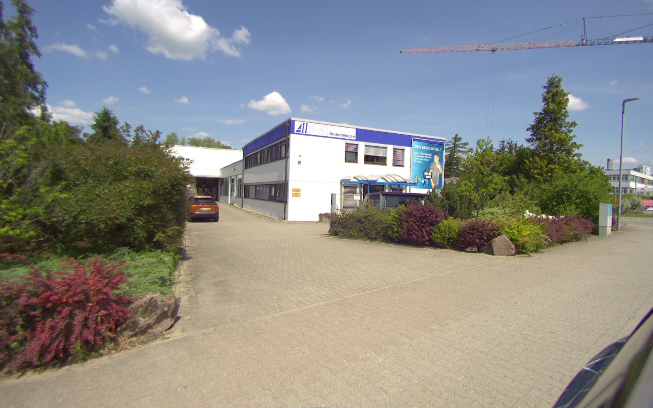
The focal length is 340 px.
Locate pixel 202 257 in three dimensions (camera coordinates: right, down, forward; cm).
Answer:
(-286, 132, 805)

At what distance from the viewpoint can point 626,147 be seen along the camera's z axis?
1704 cm

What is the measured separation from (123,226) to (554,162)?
74.1ft

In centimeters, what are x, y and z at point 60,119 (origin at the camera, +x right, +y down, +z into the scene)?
(-2869, -853, 3695)

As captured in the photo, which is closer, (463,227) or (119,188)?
(119,188)

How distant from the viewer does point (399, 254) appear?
8.96m

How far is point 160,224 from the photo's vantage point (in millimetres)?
6628

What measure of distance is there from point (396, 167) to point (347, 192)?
4.45m

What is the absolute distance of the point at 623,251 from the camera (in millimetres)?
9868

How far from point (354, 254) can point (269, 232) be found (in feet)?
22.2

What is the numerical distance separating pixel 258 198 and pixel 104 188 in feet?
79.7

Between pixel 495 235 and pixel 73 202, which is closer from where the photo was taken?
pixel 73 202

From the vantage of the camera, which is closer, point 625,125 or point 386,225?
point 386,225

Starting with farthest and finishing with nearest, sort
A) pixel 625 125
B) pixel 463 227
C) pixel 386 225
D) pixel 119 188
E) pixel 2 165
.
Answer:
pixel 625 125
pixel 386 225
pixel 463 227
pixel 119 188
pixel 2 165

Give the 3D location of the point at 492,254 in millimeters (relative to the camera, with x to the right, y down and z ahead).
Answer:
(4558, 1408, 9020)

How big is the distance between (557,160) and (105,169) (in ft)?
75.6

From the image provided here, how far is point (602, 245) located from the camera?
1102 centimetres

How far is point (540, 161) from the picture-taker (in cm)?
2025

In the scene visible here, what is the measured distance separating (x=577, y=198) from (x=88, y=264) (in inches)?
735

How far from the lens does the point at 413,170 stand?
2555cm

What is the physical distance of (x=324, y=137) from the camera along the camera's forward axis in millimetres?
22508

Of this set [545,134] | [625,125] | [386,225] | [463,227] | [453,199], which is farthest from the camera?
[545,134]

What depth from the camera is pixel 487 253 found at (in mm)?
9269
